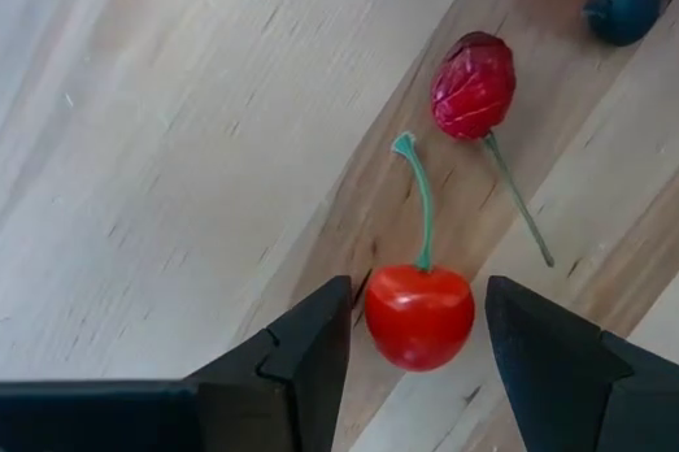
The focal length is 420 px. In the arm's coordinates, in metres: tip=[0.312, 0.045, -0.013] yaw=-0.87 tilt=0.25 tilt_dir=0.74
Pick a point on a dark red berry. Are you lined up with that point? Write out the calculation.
Dark red berry: pixel (474, 83)
Going straight down, the gripper lands at: (427, 298)
Offset right in the image ≈ 0.008 m
Offset up in the image ≈ 0.050 m
Image right, in the arm's axes = (cos(yaw), sin(yaw)) = (cos(-0.87), sin(-0.87)) = (0.645, -0.764)
Image up, in the arm's axes = (-sin(yaw), cos(yaw)) = (0.764, 0.645)
Move = offset right × image right + offset up × image up = 0.008 × (0.645, -0.764) + 0.050 × (0.764, 0.645) = (0.043, 0.026) m
Target = tip + move = (0.312, 0.045) + (0.043, 0.026) = (0.355, 0.071) m
Length of the move = √(0.043² + 0.026²) = 0.050 m
Lined up (within 0.02 m)? 0.050 ≥ 0.02, so no
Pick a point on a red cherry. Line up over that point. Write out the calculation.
Red cherry: pixel (419, 316)
Going straight down, the gripper lands at: (427, 298)
Offset right in the image ≈ -0.003 m
Offset up in the image ≈ -0.001 m
Image right, in the arm's axes = (cos(yaw), sin(yaw)) = (cos(-0.87), sin(-0.87)) = (0.645, -0.764)
Image up, in the arm's axes = (-sin(yaw), cos(yaw)) = (0.764, 0.645)
Move = offset right × image right + offset up × image up = -0.003 × (0.645, -0.764) + (-0.001) × (0.764, 0.645) = (-0.003, 0.002) m
Target = tip + move = (0.312, 0.045) + (-0.003, 0.002) = (0.309, 0.047) m
Length of the move = √((-0.003)² + 0.002²) = 0.004 m
Lined up already (within 0.02 m)? 0.004 < 0.02, so yes
